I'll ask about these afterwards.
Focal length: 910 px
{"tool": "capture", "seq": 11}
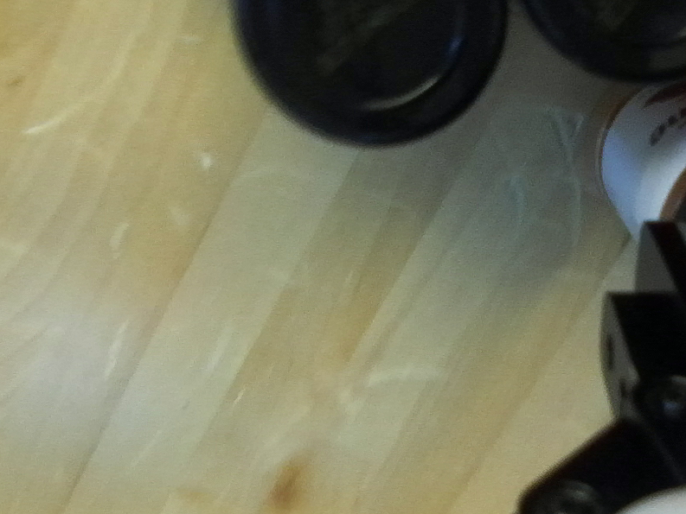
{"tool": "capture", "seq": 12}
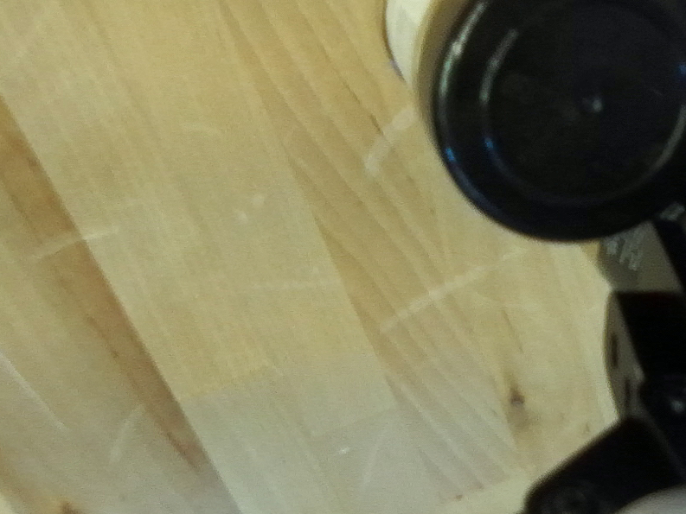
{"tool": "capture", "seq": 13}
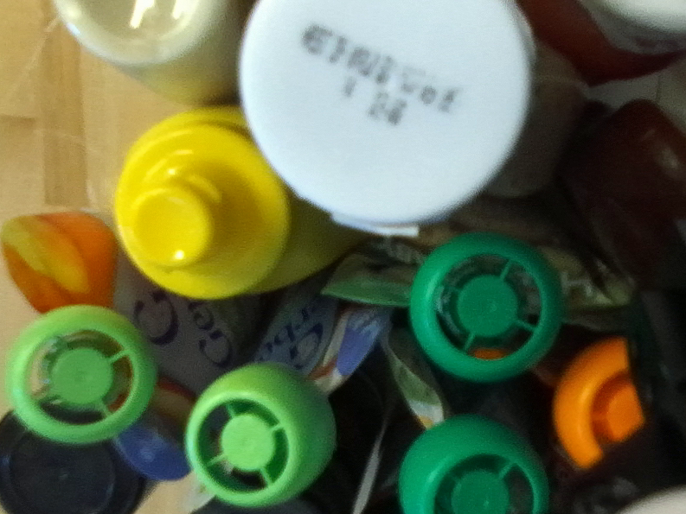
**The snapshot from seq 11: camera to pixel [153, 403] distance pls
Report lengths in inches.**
11.7 inches

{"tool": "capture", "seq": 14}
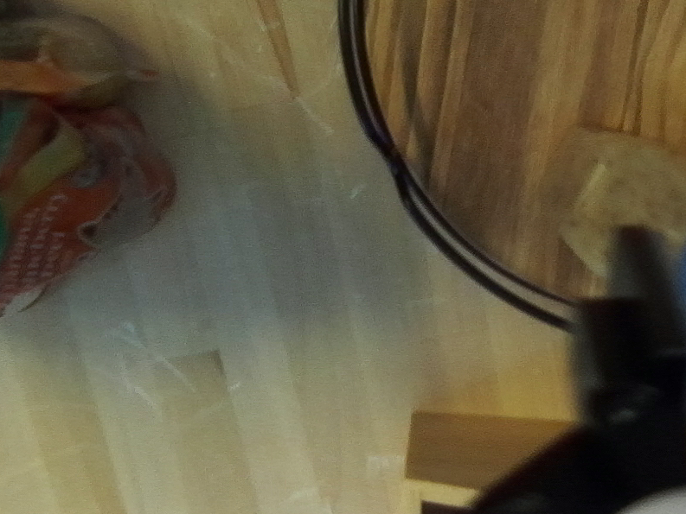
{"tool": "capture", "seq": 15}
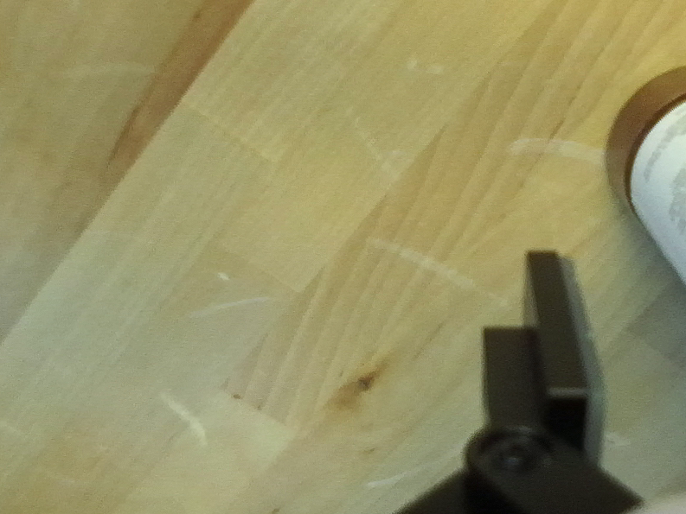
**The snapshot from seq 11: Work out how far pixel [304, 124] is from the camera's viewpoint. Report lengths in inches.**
6.1 inches

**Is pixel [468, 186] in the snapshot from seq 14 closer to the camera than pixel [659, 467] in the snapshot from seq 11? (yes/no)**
no

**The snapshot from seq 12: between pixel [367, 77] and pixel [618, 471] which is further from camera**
pixel [367, 77]

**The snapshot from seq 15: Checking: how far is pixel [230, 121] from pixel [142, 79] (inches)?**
0.9 inches

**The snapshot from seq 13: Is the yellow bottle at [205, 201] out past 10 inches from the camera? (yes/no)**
no

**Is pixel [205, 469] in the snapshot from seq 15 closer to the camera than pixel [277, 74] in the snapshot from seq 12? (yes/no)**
no

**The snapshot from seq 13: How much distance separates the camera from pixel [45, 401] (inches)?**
8.4 inches

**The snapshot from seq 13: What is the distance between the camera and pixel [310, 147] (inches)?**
5.2 inches

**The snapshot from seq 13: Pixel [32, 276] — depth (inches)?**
9.5 inches

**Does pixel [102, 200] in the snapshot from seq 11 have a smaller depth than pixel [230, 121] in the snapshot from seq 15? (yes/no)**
no

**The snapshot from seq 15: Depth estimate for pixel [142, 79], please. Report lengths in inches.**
9.2 inches

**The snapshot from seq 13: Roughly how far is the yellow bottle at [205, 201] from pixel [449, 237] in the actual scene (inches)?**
2.1 inches

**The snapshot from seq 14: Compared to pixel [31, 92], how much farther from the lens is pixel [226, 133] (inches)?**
4.3 inches

